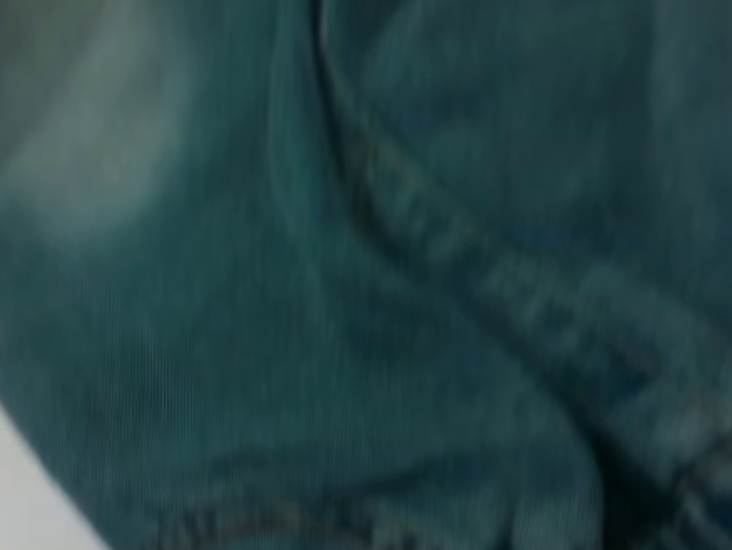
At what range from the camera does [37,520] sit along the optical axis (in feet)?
1.00

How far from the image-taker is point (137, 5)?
38.3cm

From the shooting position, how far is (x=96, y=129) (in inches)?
14.33

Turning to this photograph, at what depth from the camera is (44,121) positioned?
37.4cm

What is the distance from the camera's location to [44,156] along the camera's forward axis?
1.203 ft

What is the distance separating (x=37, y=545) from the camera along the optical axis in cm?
29.9

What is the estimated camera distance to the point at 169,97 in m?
0.36

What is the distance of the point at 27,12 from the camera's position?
15.79 inches
